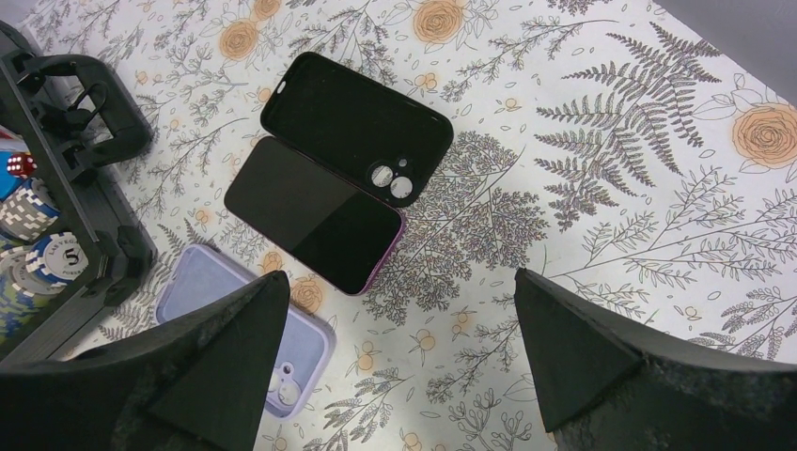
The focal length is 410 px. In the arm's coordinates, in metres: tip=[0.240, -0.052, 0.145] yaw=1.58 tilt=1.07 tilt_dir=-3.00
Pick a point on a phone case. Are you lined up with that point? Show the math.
Phone case: pixel (209, 276)
Spot straight below the gripper: (453, 290)
Gap right in the picture: about -0.197 m
Gap up in the picture: about 0.014 m
Picture right, in the arm's axes = (cos(yaw), sin(yaw)) = (cos(1.58), sin(1.58)) = (-0.009, 1.000)
Picture up, in the arm's axes = (-sin(yaw), cos(yaw)) = (-1.000, -0.009)
Move = gap right * picture right + gap up * picture up = -0.197 * (-0.009, 1.000) + 0.014 * (-1.000, -0.009) = (-0.012, -0.197) m
New position = tip + move = (0.240, -0.052) + (-0.012, -0.197) = (0.228, -0.249) m
Distance to move = sqrt((-0.012)^2 + (-0.197)^2) = 0.197 m
Lined up (within 0.02 m)? 0.197 >= 0.02, so no
